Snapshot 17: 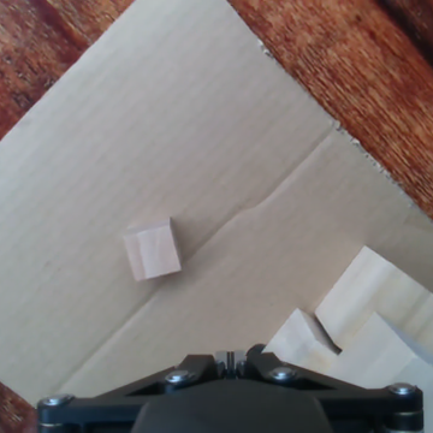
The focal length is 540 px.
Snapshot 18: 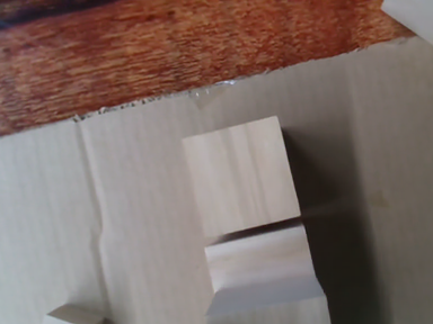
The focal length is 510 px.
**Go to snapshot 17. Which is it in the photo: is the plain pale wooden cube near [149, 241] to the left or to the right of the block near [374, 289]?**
left

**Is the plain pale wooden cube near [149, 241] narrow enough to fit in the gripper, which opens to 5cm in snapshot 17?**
yes

